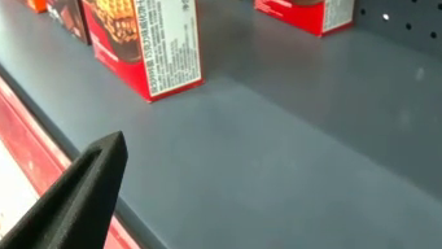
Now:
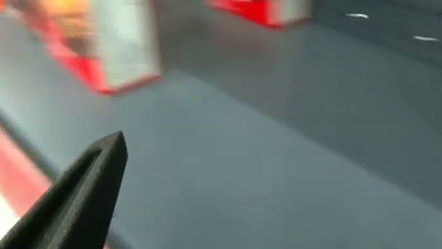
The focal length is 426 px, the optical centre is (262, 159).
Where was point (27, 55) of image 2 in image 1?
[70, 56]
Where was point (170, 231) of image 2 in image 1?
[217, 243]
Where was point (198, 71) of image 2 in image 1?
[241, 77]
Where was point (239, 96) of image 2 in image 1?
[283, 104]
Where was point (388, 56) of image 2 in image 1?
[436, 65]
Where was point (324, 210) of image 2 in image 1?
[376, 227]
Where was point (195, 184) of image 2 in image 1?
[241, 195]
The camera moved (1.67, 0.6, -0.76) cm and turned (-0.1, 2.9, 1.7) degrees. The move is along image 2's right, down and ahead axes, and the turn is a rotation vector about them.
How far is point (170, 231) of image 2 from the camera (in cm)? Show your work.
Same point in image 1: (217, 243)
Lens distortion: small
Without the rotation = (217, 243) rotated by (0.1, -2.9, -1.7) degrees = (198, 244)
Parallax in x = 198 − 170 = 28 px
Pixels from centre = 198 − 262 = -64 px
Depth = (focal length × move right − pixels from centre × move ahead) / parallax = (426 × 1.67 − (-64) × (-0.76)) / 28 = (711.42 − 48.64) / 28 = 662.78 / 28 = 23.7 cm
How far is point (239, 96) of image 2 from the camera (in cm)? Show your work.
Same point in image 1: (283, 104)
Lens distortion: small
Without the rotation = (283, 104) rotated by (0.1, -2.9, -1.7) degrees = (260, 103)
Parallax in x = 260 − 239 = 21 px
Pixels from centre = 260 − 262 = -2 px
Depth = (focal length × move right − pixels from centre × move ahead) / parallax = (426 × 1.67 − (-2) × (-0.76)) / 21 = (711.42 − 1.52) / 21 = 709.9 / 21 = 33.8 cm
